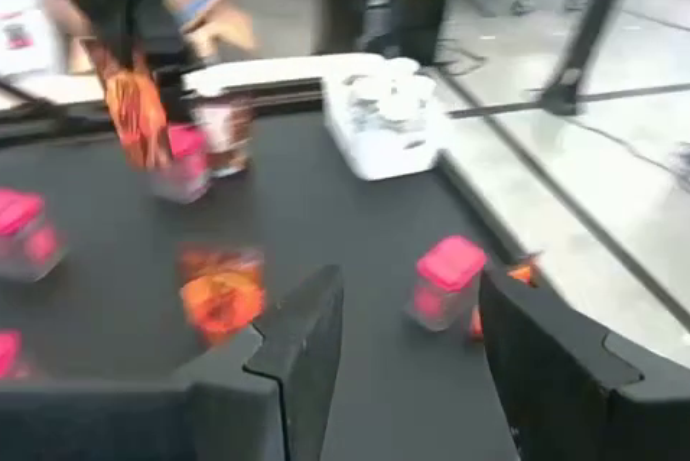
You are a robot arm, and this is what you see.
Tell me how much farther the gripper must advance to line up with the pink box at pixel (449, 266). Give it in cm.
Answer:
33.2 cm.
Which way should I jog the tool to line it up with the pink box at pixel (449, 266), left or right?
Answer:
Right.
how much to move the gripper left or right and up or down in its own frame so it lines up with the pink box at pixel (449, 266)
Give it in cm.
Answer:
Right: 7.0 cm and down: 17.5 cm.
